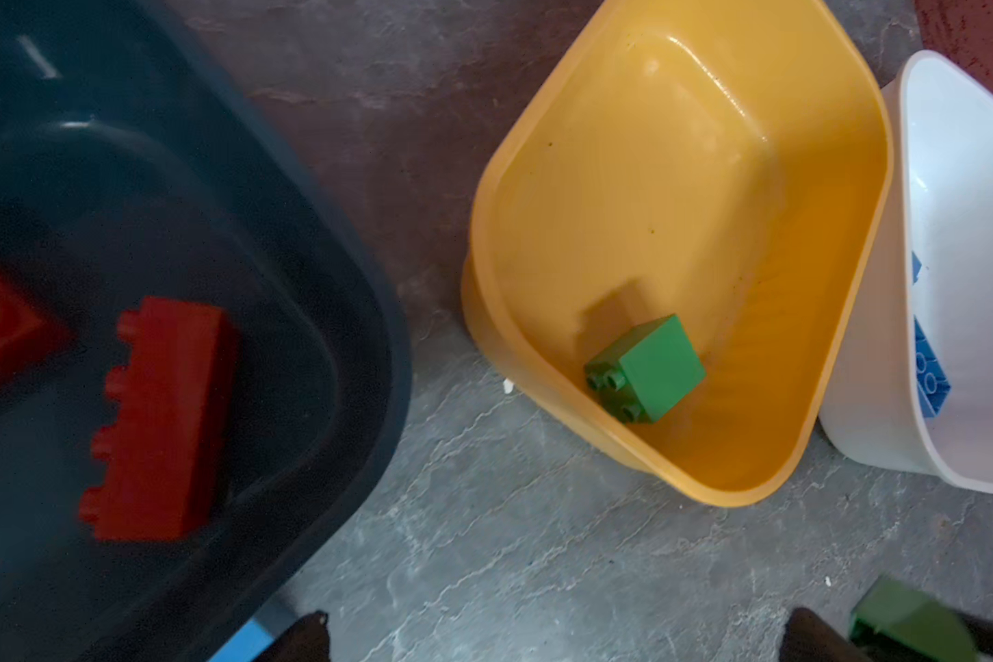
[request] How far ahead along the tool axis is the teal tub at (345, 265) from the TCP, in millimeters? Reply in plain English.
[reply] The along-axis distance from the fingertips to the teal tub at (345, 265) works out to 69 millimeters.
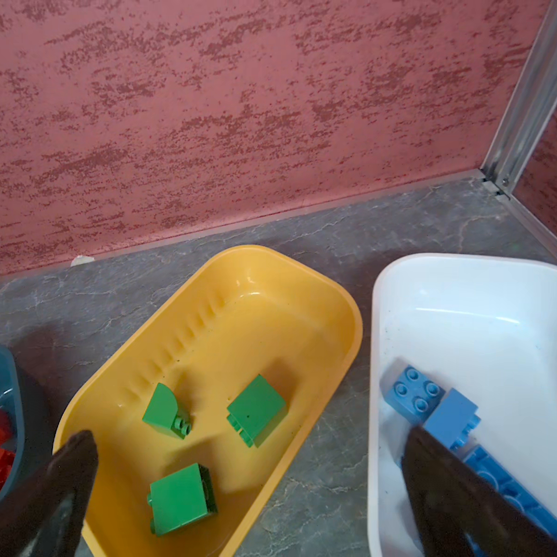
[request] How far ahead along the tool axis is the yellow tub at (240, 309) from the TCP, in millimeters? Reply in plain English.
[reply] The along-axis distance from the fingertips to the yellow tub at (240, 309) works out to 232 millimeters.
